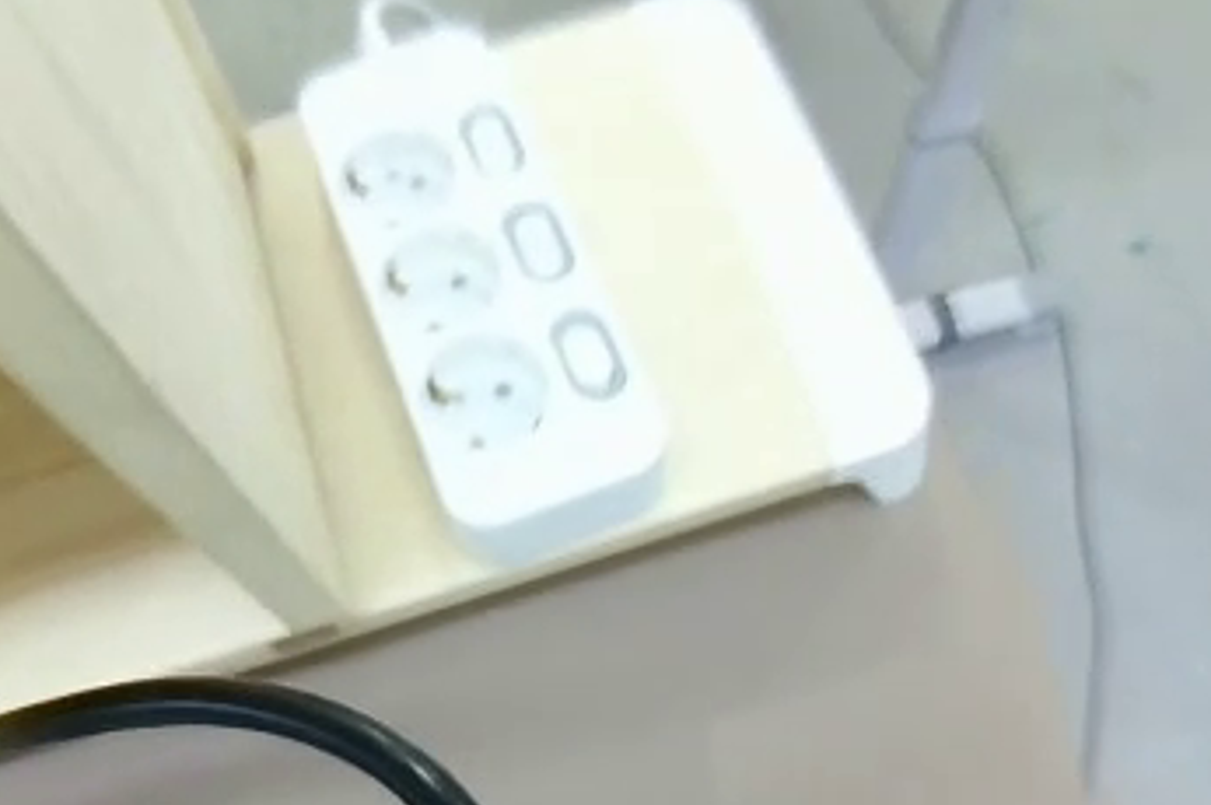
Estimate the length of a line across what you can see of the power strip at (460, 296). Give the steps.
Physical span ~ 6.7 cm
Edge pixels: (379, 333), (577, 245)
Span in pixels = sqrt((577 - 379)**2 + (333 - 245)**2) = 217 px
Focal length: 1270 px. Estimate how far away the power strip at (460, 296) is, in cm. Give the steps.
Distance = focal length * physical span / span in pixels = 1270 * 6.7 / 217 = 39.2 cm
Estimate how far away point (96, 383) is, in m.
0.208
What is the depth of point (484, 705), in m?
0.435
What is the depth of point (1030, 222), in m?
1.425
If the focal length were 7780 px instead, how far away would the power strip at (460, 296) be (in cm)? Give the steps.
Distance = focal length * physical span / span in pixels = 7780 * 6.7 / 217 = 240.2 cm
